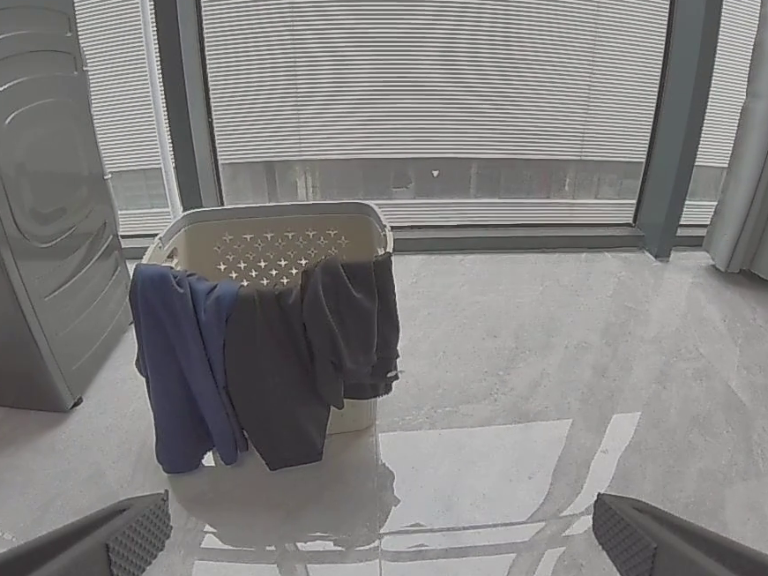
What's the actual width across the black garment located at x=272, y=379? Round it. Roughly 5 inches
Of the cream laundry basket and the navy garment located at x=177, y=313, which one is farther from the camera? The cream laundry basket
